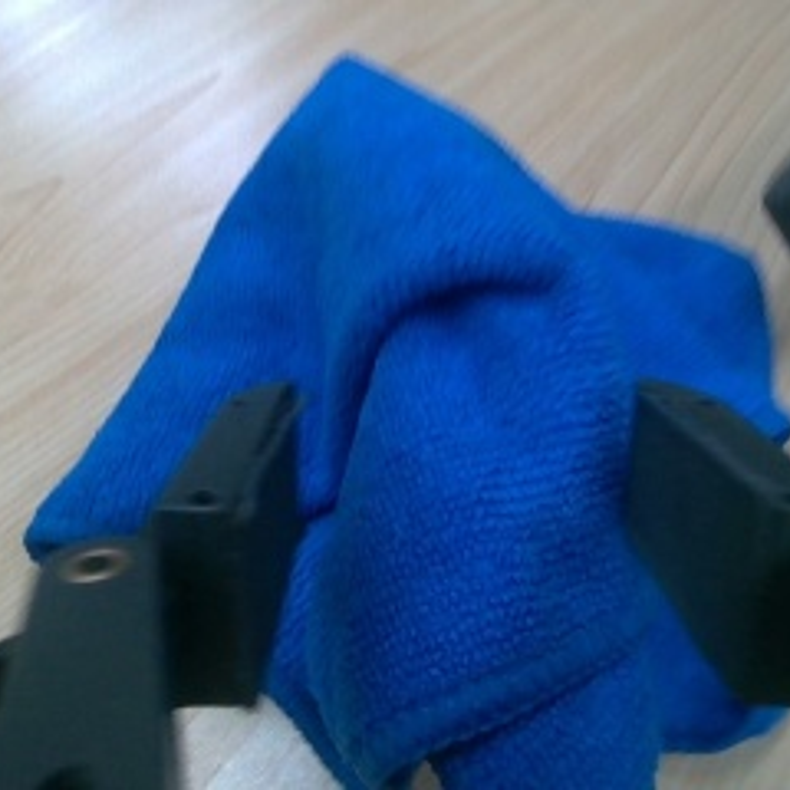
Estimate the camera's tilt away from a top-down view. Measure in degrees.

34 degrees

